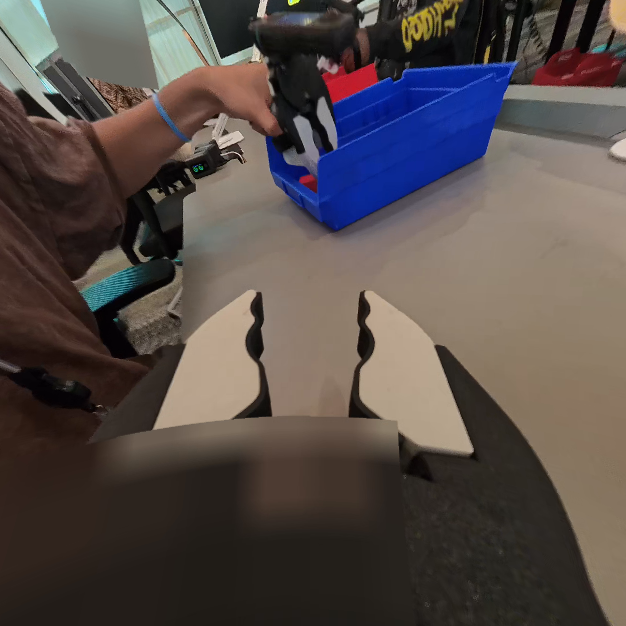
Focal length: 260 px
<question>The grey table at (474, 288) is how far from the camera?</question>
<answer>Approx. 9.8 inches</answer>
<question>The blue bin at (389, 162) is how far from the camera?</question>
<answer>Approx. 13.2 inches</answer>
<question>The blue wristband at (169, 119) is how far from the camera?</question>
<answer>Approx. 13.7 inches</answer>
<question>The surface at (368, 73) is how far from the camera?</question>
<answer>Approx. 30.9 inches</answer>
